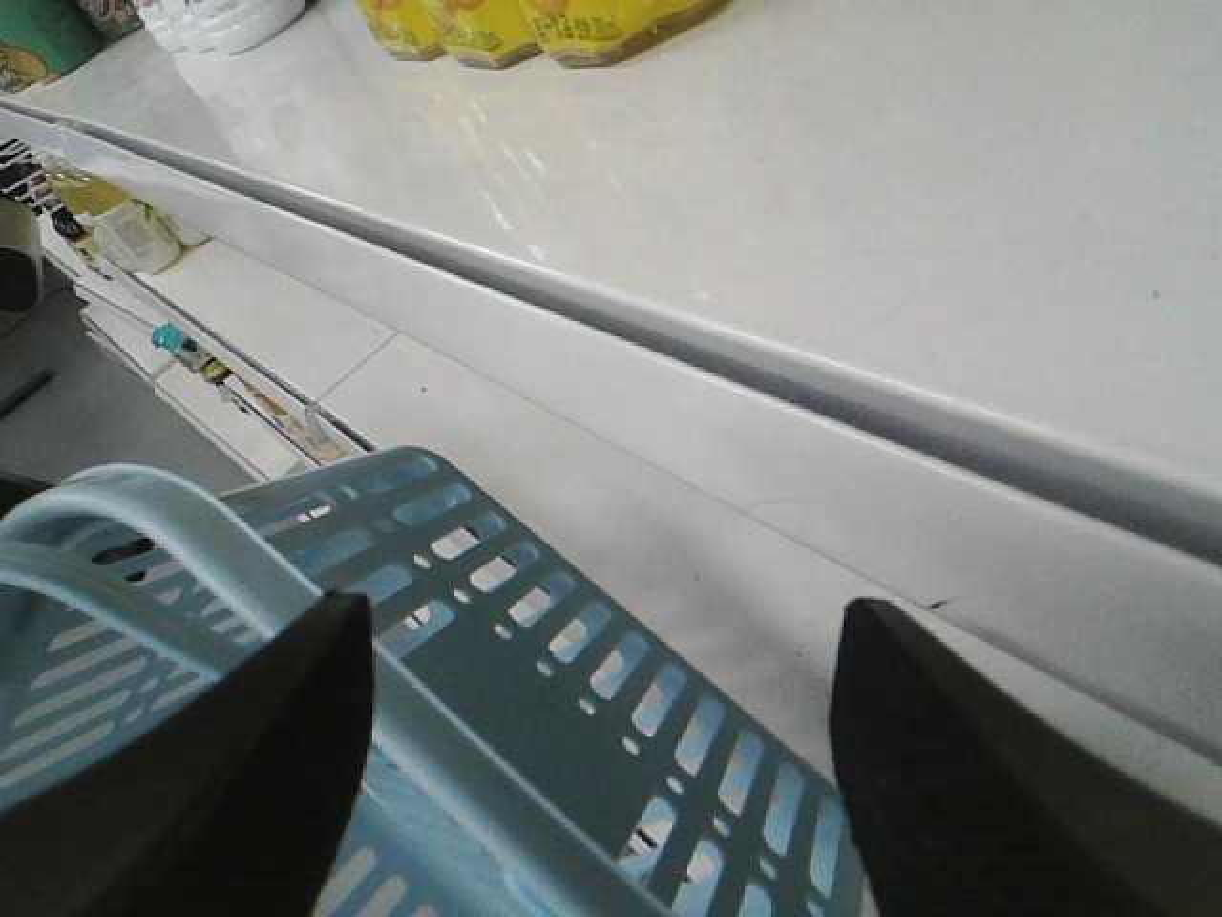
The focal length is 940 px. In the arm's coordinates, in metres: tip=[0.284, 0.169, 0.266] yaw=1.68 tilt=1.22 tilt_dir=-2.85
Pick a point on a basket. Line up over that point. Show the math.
Basket: at (558, 768)
Spot straight below the gripper: (641, 699)
Gap right in the image ≈ -0.061 m
Gap up in the image ≈ 0.047 m (measured parallel to the ground, though from here the point appears below the landing spot)
Image right, in the arm's axes = (cos(yaw), sin(yaw)) = (cos(1.68), sin(1.68)) = (-0.109, 0.994)
Image up, in the arm's axes = (-sin(yaw), cos(yaw)) = (-0.994, -0.109)
Move = gap right * image right + gap up * image up = -0.061 * (-0.109, 0.994) + 0.047 * (-0.994, -0.109) = (-0.040, -0.066) m
Goal = tip + move = (0.284, 0.169) + (-0.040, -0.066) = (0.244, 0.103) m
Length of the move = sqrt((-0.040)^2 + (-0.066)^2) = 0.077 m
Lined up to begin with (within 0.02 m)? 0.077 >= 0.02, so no
